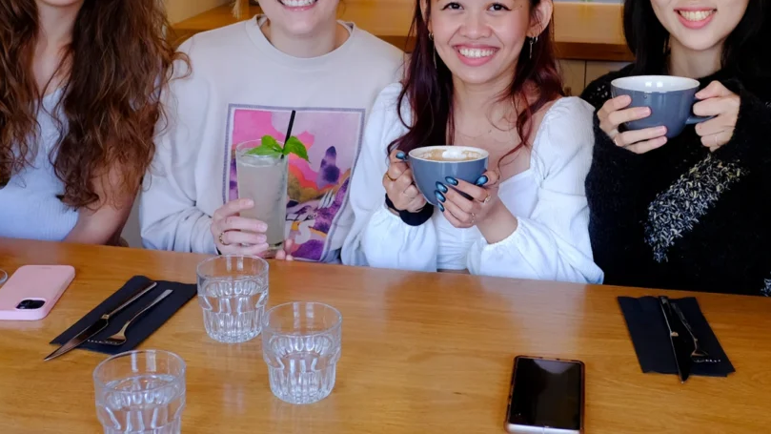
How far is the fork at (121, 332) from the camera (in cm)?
119.0
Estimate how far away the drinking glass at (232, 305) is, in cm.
121.4
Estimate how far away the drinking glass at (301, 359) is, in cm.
105.2
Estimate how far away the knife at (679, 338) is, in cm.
117.1
